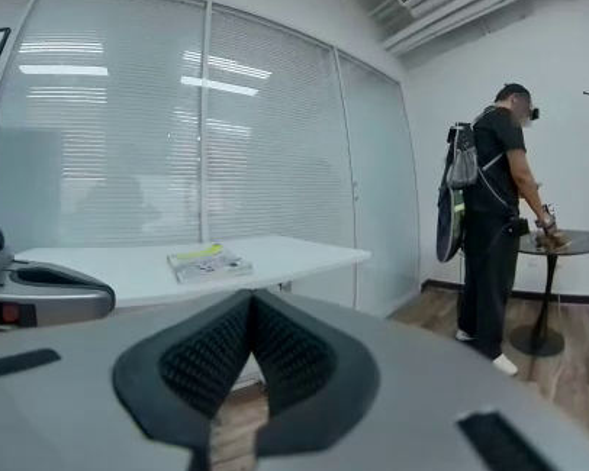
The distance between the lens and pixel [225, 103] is 89 centimetres.
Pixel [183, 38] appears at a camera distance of 70 centimetres.
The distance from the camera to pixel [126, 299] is 34 centimetres.
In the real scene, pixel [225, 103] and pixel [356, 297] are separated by 145 centimetres, point to point.
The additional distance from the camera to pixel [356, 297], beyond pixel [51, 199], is 99 centimetres.
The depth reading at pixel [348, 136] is 132 centimetres.
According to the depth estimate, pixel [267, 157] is 105 centimetres from the camera.
